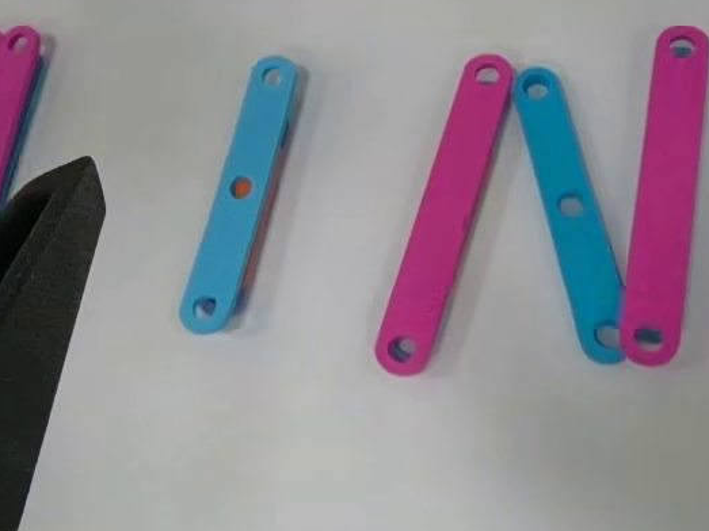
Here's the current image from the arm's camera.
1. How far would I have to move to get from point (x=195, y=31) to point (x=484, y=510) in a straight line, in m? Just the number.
0.238
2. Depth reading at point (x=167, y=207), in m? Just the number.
0.363
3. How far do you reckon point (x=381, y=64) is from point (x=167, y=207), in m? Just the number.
0.106
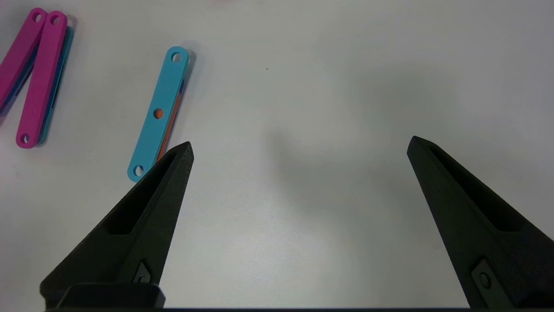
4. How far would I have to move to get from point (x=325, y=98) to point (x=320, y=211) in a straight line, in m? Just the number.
0.090
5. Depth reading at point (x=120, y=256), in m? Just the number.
0.069
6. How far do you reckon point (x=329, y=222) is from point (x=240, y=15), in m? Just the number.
0.190
